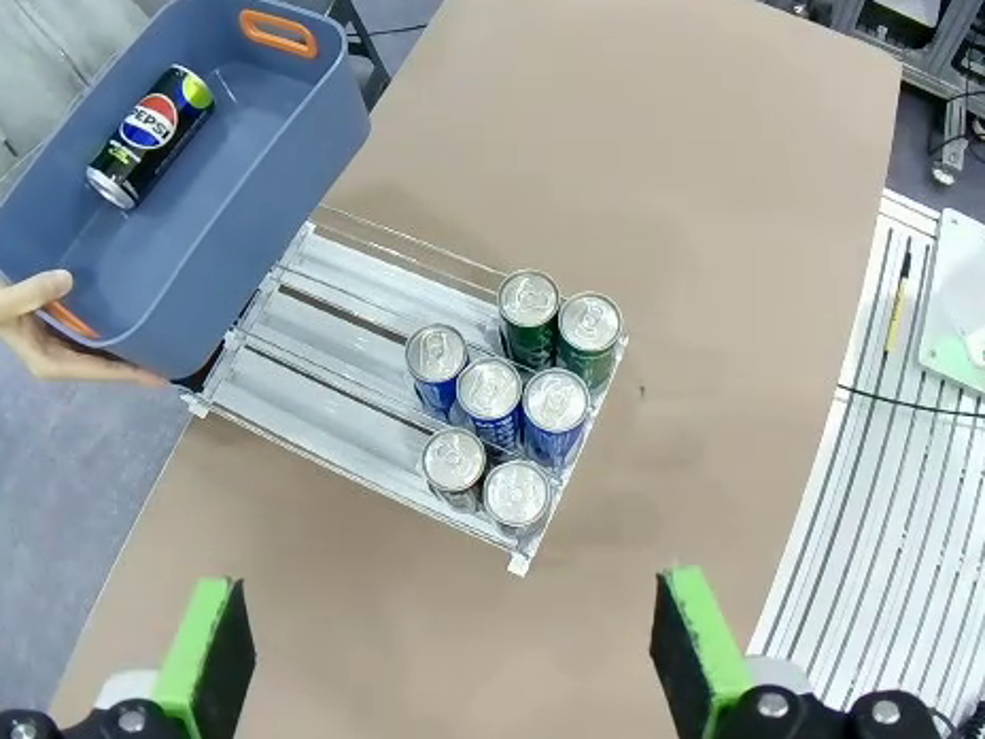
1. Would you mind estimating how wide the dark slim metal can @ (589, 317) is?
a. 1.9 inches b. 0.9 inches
a
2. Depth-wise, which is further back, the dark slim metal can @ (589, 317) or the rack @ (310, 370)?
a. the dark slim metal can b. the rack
b
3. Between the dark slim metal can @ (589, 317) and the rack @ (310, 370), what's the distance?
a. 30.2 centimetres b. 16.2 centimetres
a
